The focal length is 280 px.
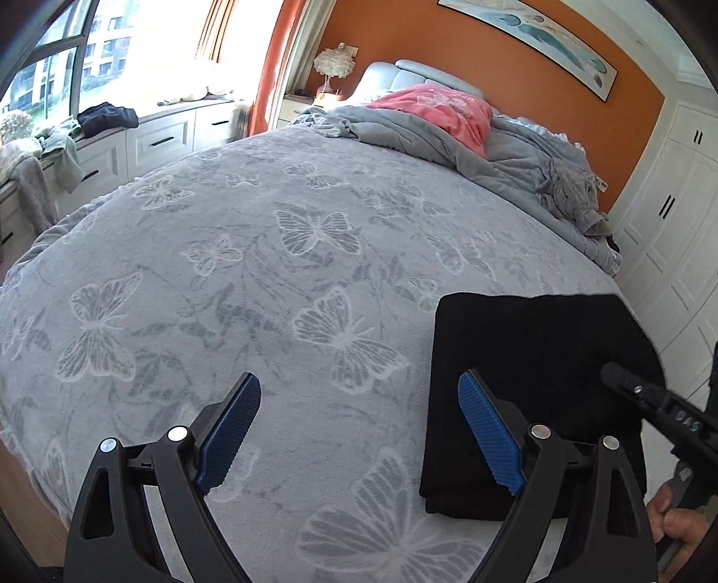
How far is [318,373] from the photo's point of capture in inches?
9.17

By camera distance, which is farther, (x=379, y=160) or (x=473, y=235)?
(x=379, y=160)

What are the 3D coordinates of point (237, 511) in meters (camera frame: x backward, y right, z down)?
(-0.133, -0.083, 0.141)

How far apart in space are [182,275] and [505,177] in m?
1.318

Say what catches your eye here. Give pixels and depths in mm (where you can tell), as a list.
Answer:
- black pants (534, 372)
- grey butterfly bedspread (278, 278): 292 mm

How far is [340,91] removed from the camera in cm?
154.9

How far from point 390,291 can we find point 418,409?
15.0 centimetres

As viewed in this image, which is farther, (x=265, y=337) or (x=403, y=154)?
(x=403, y=154)

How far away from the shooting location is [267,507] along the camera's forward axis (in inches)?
5.63

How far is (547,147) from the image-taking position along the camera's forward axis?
1236 millimetres

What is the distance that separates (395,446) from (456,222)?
512 mm

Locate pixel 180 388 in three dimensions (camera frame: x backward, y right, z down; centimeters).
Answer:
(-17.8, -14.2, 6.8)

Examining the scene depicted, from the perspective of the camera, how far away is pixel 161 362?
184mm

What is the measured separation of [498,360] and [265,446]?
8.15 inches

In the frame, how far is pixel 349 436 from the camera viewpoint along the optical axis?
7.94 inches

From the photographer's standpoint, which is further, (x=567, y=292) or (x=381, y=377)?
(x=567, y=292)

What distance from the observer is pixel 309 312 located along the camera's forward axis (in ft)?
0.907

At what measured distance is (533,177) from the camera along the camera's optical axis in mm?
1152
